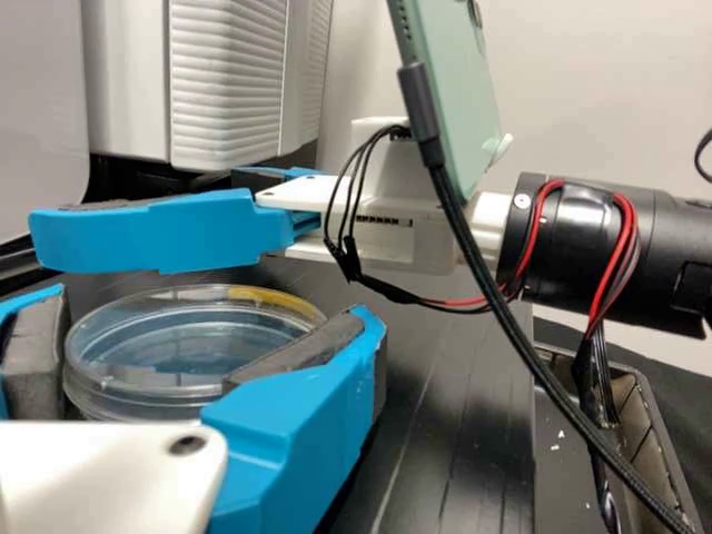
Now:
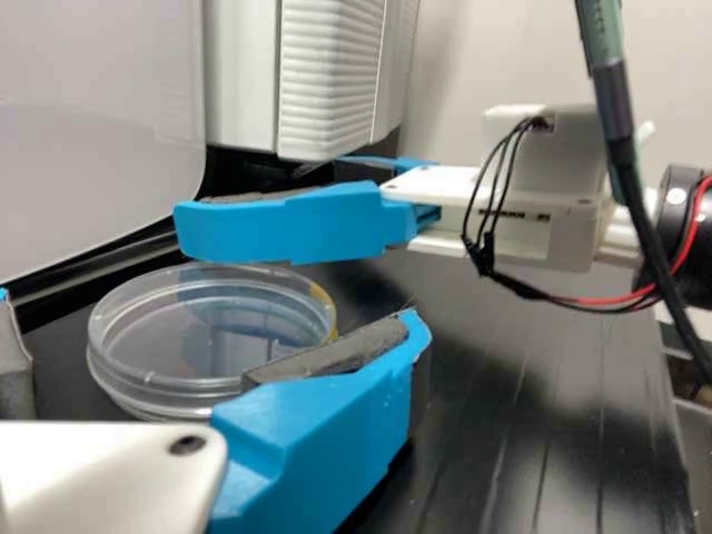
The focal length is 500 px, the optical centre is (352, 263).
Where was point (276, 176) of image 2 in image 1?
[174, 187]
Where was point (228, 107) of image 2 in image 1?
[117, 114]
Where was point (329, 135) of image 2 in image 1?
[225, 144]
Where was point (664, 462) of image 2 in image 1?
[514, 454]
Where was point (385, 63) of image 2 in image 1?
[291, 77]
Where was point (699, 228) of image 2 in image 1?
[540, 230]
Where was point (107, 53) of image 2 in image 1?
out of view
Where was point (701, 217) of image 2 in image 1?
[542, 220]
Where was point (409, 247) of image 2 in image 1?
[287, 254]
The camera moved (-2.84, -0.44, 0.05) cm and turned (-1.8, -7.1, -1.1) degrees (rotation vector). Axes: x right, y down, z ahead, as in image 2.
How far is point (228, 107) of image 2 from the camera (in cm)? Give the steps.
In image 1: (117, 114)
Lens distortion: small
Corrected for the turn = (117, 114) rotated by (1.8, 7.1, 1.1) degrees = (190, 101)
Parallax in x = 190 - 228 = -38 px
Pixels from centre = 190 - 352 = -162 px
Depth = (focal length × move right - pixels from centre × move ahead) / parallax = (500 × (-2.84) - (-162) × 0.05) / (-38) = (-1420 - (-8.1)) / (-38) = -1411.9 / (-38) = 37.2 cm
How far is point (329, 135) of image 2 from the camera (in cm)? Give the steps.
In image 1: (225, 144)
Lens distortion: small
Corrected for the turn = (225, 144) rotated by (1.8, 7.1, 1.1) degrees = (291, 128)
Parallax in x = 291 - 329 = -38 px
Pixels from centre = 291 - 352 = -61 px
Depth = (focal length × move right - pixels from centre × move ahead) / parallax = (500 × (-2.84) - (-61) × 0.05) / (-38) = (-1420 - (-3.05)) / (-38) = -1416.95 / (-38) = 37.3 cm
